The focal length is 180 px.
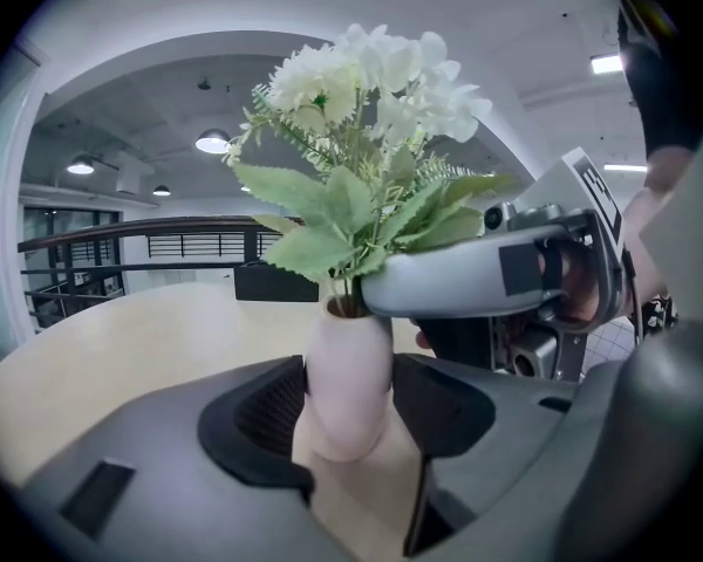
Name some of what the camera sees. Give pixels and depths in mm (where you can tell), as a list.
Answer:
- vase (348,385): 83 mm
- flowers (361,81)

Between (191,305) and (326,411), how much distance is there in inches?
16.54

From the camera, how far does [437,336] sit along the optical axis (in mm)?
110

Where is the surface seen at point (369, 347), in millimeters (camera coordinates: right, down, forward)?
(9, 32, 83)

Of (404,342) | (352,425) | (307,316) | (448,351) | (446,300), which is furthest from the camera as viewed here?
(307,316)

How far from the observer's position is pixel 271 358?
0.215m

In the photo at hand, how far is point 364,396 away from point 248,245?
2.907 feet

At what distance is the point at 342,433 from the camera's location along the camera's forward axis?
0.089 m

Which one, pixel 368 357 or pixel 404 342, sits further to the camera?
pixel 404 342

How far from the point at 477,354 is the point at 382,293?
0.310ft

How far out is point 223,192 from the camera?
12.977 feet

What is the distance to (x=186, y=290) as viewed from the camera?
1.296 feet

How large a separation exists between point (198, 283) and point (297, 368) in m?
0.590

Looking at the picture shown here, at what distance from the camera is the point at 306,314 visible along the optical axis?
35.8cm

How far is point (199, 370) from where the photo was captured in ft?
0.540

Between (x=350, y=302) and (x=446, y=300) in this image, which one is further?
(x=350, y=302)

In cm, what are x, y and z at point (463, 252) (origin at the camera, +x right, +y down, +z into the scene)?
(4.5, -1.1, 6.3)

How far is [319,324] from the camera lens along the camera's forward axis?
8.6 centimetres
